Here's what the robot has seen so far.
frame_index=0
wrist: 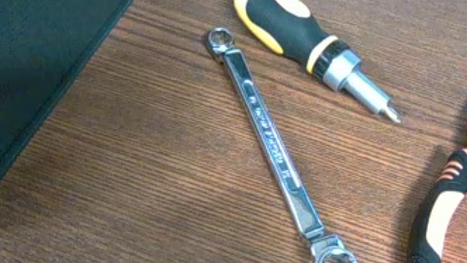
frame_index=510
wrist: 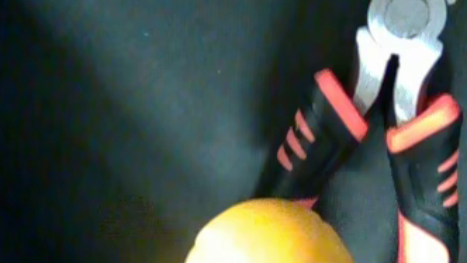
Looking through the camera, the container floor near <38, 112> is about 5.5 in away.
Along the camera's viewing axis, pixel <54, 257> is 5.8 in out.
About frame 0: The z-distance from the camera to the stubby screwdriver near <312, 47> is 9.8 in.
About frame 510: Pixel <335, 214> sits 4.8 in from the camera.
